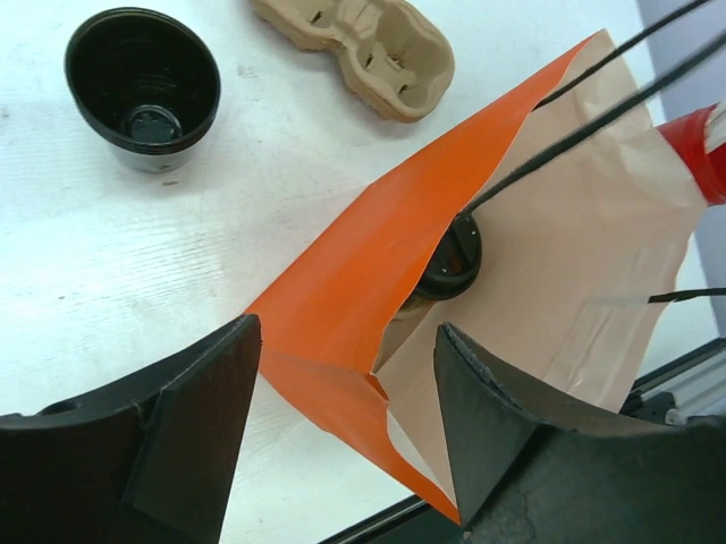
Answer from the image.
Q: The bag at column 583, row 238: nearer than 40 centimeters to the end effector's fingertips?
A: Yep
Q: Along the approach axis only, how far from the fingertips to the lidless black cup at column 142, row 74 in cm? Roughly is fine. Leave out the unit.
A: 24
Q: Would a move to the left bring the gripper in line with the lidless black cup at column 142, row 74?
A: Yep
